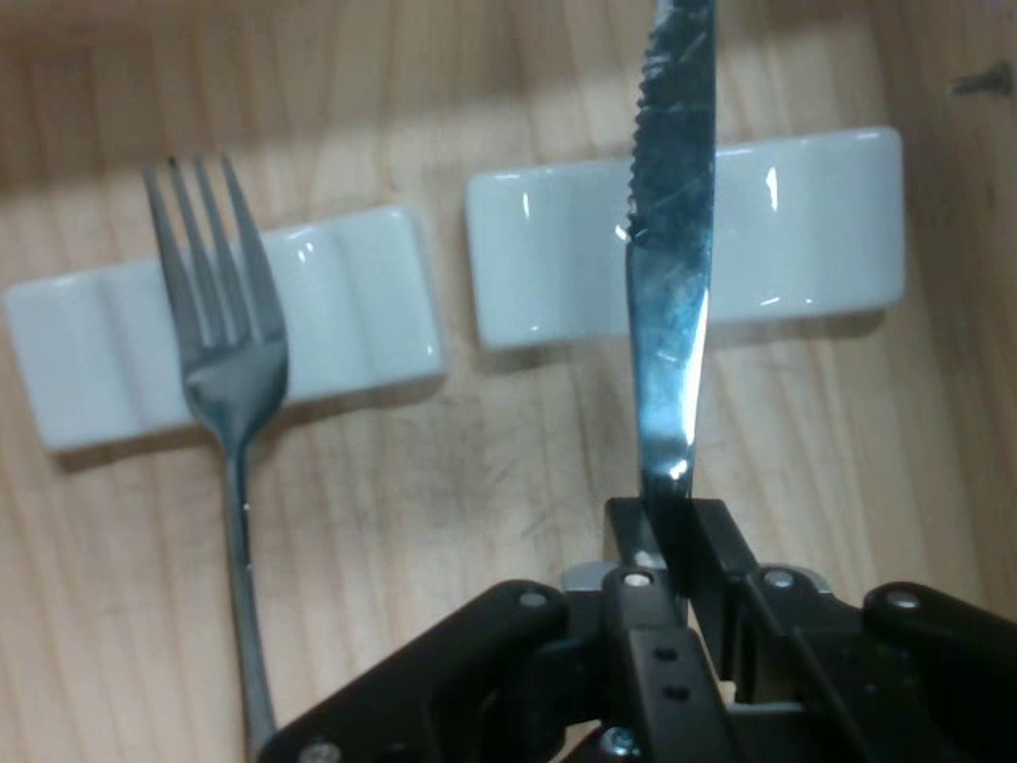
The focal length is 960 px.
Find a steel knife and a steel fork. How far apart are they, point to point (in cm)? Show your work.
Steel knife: at (668, 302), depth ≈ 17.6 cm
Steel fork: at (223, 350), depth ≈ 24.4 cm
Difference across the image ≈ 10.2 cm
Depth difference = 24.4 − 17.6 = 6.8 cm
Distance = √(difference across the image² + depth difference²) = √(10.2² + 6.8²) = 12.3 cm
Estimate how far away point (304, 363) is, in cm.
24.7
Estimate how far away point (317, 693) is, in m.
0.262
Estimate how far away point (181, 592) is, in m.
0.264
